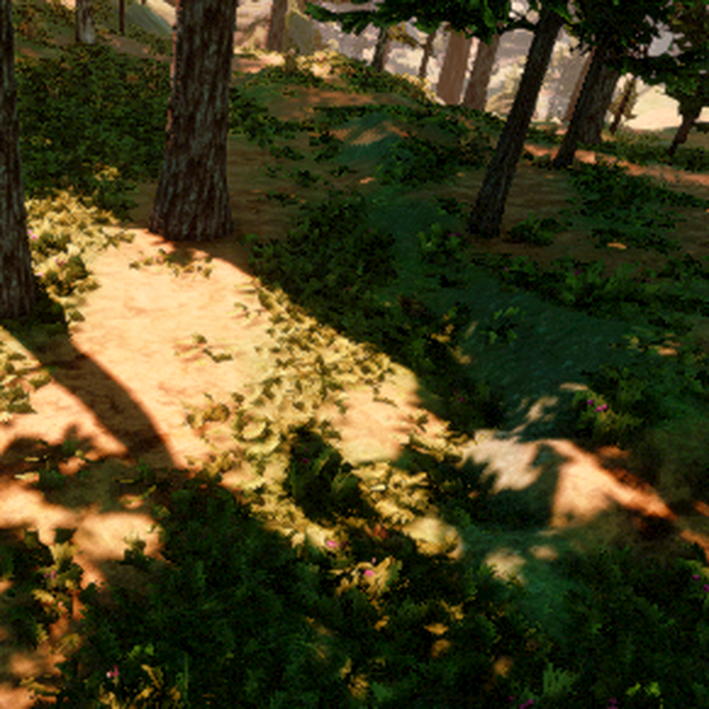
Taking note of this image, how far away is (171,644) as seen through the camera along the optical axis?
5.49 meters

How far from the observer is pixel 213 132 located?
12338 millimetres

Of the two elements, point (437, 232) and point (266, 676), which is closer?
point (266, 676)

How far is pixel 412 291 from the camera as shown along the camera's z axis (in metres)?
12.3

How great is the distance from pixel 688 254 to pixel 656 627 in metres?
9.05

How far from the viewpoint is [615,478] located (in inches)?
297

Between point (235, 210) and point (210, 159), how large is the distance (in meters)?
2.01

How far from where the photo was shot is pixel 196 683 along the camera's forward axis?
5.20 m

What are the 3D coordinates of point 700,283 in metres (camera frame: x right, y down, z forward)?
(5.05, -0.99, 12.69)

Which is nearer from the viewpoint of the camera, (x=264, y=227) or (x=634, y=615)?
(x=634, y=615)

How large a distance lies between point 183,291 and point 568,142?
12639 mm

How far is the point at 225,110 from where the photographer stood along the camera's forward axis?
12406 millimetres

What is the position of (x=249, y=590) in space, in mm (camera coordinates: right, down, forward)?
(-865, 1915, 6095)

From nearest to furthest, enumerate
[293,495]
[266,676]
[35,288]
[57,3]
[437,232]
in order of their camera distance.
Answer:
[266,676] < [293,495] < [35,288] < [437,232] < [57,3]

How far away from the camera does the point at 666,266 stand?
1317 centimetres

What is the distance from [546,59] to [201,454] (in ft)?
27.3

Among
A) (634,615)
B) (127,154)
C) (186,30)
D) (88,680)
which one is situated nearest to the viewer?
(88,680)

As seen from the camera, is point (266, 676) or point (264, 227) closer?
point (266, 676)

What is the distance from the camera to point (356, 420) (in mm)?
8830

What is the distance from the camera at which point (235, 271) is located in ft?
38.9

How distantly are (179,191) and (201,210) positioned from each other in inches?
18.2

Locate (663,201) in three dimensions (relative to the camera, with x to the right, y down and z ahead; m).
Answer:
(6.02, -2.98, 17.02)

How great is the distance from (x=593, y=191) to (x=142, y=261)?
10143 mm
